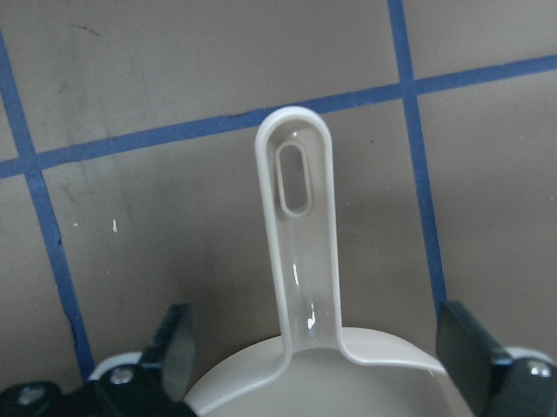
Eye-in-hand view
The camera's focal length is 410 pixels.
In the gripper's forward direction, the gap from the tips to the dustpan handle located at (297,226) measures 3.4 centimeters.
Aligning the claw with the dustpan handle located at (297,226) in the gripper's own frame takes 0.7 centimeters to the left and 2.3 centimeters up.
